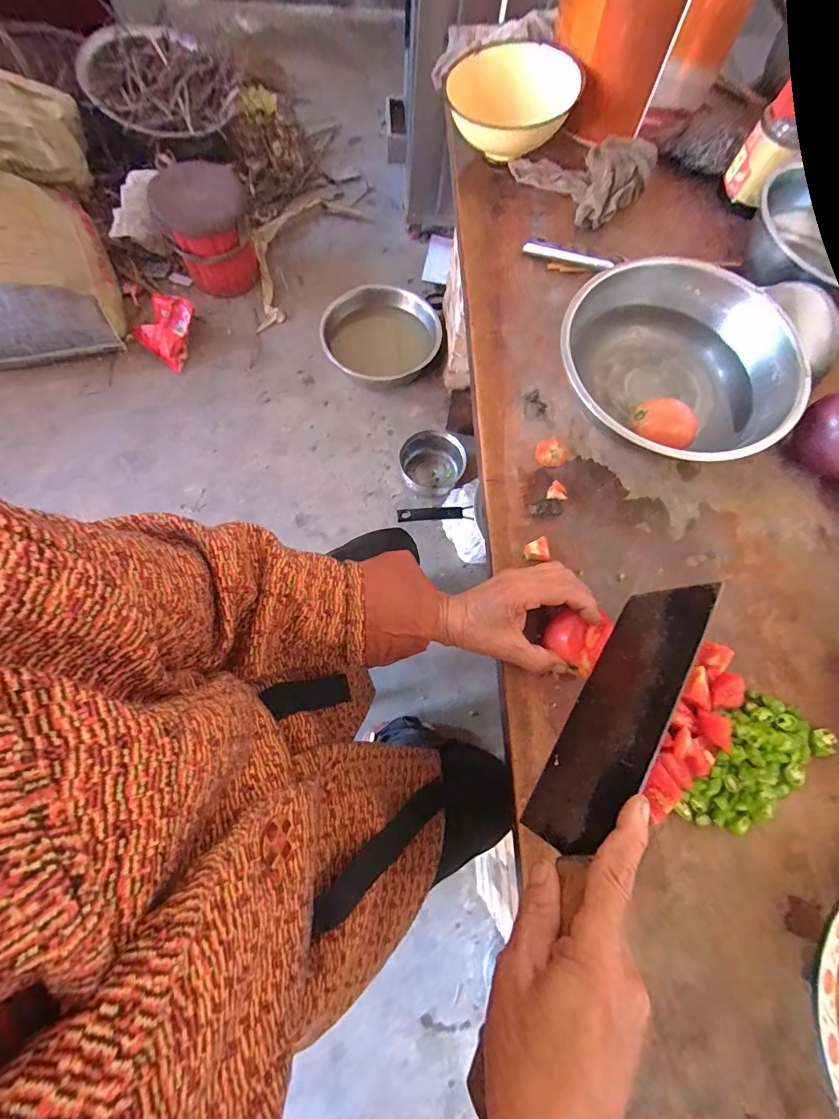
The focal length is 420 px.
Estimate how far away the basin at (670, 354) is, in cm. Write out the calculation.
Endpoints: (561, 359), (807, 359)
True size: about 26.6 cm
Apparent size = 807 - 561 = 246 px
Distance = focal length * true size / apparent size = 420 * 26.6 / 246 = 45.4 cm
